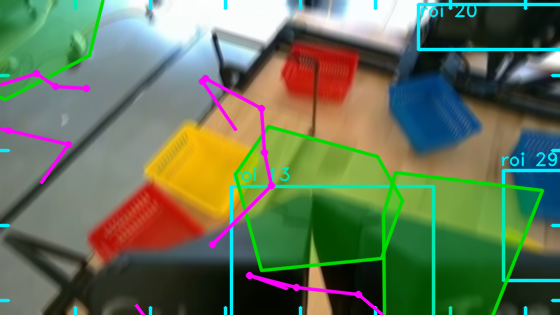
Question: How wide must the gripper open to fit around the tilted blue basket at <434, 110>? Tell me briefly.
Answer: The tilted blue basket at <434, 110>: about 12.3 cm.

